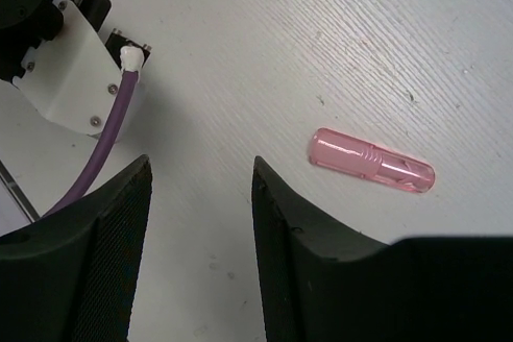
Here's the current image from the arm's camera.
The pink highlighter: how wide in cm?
About 2.3 centimetres
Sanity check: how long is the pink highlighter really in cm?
About 8.7 centimetres
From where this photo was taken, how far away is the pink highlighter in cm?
About 28.9 centimetres
